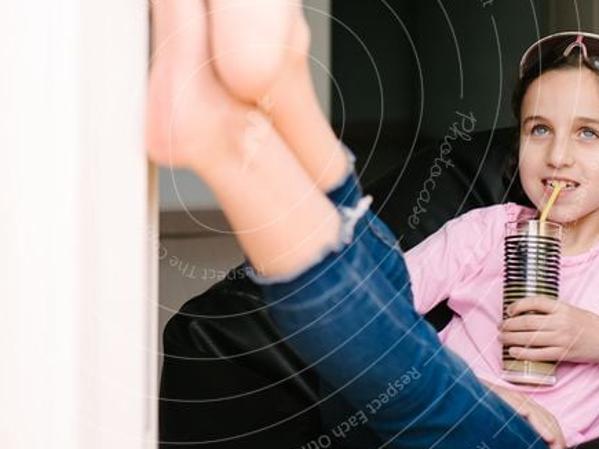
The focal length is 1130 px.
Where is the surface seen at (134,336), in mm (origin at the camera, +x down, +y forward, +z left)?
(68, 690, 101)

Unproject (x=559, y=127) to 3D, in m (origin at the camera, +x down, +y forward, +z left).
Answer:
(-0.11, 1.28, -0.29)

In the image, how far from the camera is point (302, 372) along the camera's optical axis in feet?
3.83

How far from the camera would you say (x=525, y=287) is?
1159 millimetres

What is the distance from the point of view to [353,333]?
3.10 feet

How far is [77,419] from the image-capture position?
0.67 metres

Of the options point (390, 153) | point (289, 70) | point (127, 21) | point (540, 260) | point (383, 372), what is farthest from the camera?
point (390, 153)

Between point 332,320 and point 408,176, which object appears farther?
point 408,176

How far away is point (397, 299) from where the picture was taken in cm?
95

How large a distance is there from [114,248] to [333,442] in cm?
47

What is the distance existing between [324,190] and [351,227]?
0.14 feet

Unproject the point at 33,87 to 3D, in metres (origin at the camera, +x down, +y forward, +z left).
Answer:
(-0.08, 0.64, 0.15)

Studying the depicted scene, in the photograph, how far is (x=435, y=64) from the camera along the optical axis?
369 centimetres

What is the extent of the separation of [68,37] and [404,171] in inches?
32.5

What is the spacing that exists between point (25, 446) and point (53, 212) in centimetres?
14

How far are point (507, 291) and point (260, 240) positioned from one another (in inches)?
15.6

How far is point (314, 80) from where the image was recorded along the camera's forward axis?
3.20 m

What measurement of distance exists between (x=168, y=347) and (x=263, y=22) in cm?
58

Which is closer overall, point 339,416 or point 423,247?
point 339,416

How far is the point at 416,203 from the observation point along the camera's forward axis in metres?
1.42

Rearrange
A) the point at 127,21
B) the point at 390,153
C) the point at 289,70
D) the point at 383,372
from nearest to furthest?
the point at 127,21
the point at 289,70
the point at 383,372
the point at 390,153

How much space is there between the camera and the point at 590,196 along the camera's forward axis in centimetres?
128

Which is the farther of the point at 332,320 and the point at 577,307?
the point at 577,307
